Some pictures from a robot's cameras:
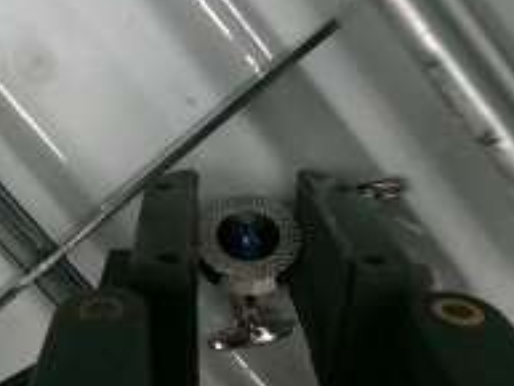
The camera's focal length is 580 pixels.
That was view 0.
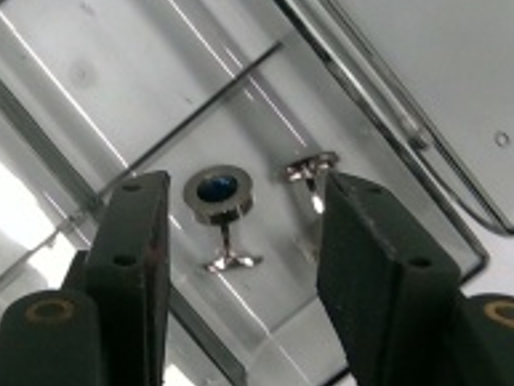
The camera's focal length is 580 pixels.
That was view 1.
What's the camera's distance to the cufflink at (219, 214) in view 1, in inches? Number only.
5.6
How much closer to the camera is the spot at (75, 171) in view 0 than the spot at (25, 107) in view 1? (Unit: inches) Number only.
1.7
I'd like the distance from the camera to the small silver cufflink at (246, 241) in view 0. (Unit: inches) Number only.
3.7
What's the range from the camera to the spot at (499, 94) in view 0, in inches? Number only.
2.6
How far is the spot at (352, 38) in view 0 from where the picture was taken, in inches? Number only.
4.1
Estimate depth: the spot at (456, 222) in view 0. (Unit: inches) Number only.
4.4
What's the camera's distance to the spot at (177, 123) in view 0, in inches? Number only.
4.1
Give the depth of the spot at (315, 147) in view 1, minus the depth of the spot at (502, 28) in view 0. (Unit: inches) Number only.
2.0
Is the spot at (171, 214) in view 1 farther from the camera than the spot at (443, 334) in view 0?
yes
